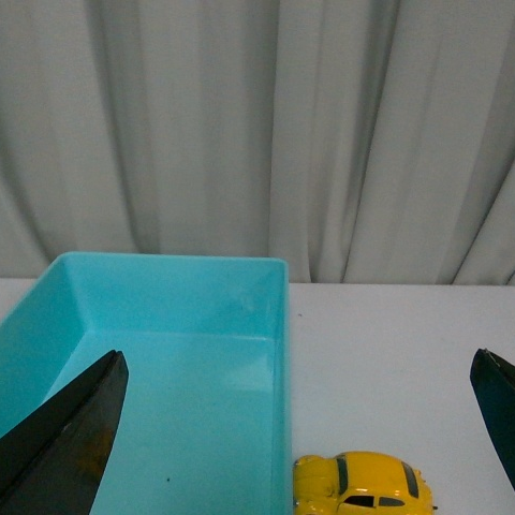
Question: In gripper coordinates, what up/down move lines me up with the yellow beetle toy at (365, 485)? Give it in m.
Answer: down by 0.217 m

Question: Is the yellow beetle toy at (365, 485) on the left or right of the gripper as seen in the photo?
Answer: right

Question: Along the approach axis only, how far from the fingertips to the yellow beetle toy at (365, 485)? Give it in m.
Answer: 0.104 m

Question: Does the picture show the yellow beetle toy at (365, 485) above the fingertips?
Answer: no

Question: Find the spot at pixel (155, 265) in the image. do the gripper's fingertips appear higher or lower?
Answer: lower

